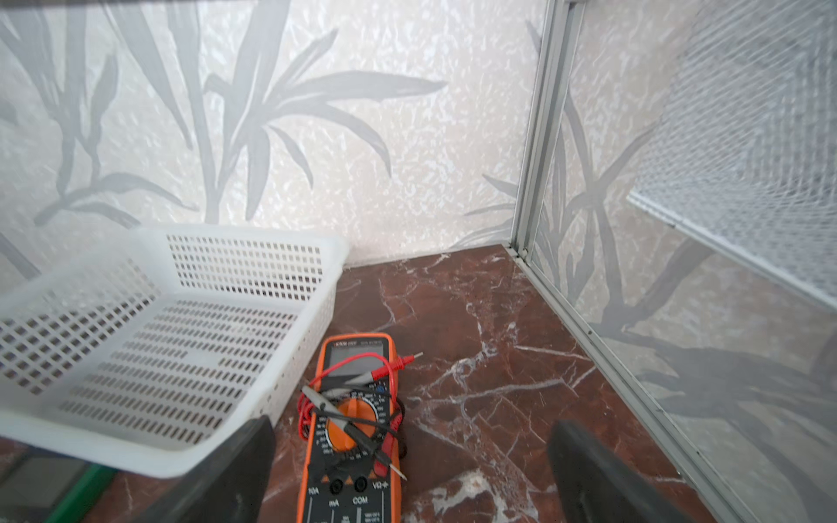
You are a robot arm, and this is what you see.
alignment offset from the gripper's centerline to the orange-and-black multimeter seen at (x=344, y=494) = left by 2.0 in; down by 6.4 in
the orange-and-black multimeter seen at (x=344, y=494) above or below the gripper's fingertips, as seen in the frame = below
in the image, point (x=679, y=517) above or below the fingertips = below
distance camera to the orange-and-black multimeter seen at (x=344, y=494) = 9.0 in
